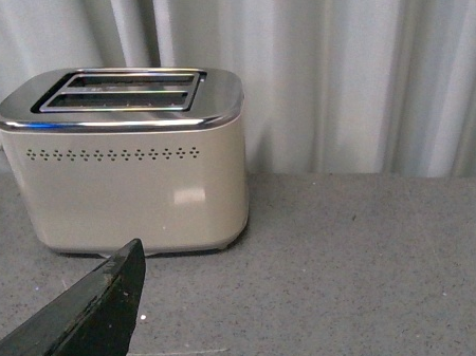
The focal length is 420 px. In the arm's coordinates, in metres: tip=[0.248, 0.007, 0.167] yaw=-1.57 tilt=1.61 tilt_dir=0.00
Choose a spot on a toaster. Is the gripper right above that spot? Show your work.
Toaster: pixel (127, 163)
Going straight down, the gripper lands: below the picture
Error right in the picture ≈ -0.158 m
Error up in the picture ≈ 0.289 m
Picture right, in the arm's axes = (cos(yaw), sin(yaw)) = (cos(-1.57), sin(-1.57)) = (0.001, -1.000)
Picture up, in the arm's axes = (-sin(yaw), cos(yaw)) = (1.000, 0.001)
Move = error right · picture right + error up · picture up = -0.158 · (0.001, -1.000) + 0.289 · (1.000, 0.001) = (0.289, 0.158) m
Goal = tip + move = (0.248, 0.007) + (0.289, 0.158) = (0.537, 0.165) m
Distance to move = √(0.289² + 0.158²) = 0.329 m
Lined up (within 0.02 m)? 0.329 ≥ 0.02, so no
